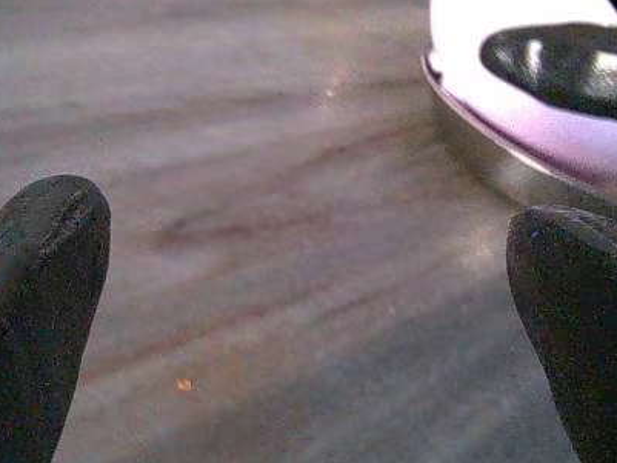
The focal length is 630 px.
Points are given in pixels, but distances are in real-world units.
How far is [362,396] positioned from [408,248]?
0.068 m

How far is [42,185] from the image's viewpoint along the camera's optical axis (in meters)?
0.087

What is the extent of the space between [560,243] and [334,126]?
185 millimetres

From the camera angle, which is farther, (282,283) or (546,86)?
(546,86)

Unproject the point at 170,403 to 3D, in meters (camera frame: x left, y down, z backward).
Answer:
(0.031, 0.038, -0.140)

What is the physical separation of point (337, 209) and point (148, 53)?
0.123 metres

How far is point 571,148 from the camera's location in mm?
235

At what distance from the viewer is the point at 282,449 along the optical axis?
14.1 centimetres

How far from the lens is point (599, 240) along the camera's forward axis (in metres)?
0.083

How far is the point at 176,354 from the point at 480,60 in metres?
0.164

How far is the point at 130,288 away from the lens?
162 millimetres

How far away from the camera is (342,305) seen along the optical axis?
0.182 metres

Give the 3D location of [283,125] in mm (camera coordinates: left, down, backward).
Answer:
(10, -44, -255)

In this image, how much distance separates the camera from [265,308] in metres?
0.172

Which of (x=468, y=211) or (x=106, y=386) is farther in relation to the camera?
(x=468, y=211)

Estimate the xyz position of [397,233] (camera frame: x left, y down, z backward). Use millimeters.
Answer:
(-30, 0, -218)

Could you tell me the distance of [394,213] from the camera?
0.746ft

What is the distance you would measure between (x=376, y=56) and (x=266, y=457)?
0.262 meters

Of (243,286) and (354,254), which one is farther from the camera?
(354,254)

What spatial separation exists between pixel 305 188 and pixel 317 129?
0.046 meters

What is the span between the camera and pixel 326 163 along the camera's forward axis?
240 millimetres

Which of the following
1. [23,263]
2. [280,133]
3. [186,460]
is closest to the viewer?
[23,263]

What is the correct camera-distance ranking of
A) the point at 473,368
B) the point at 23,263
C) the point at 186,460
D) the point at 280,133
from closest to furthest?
the point at 23,263, the point at 186,460, the point at 473,368, the point at 280,133
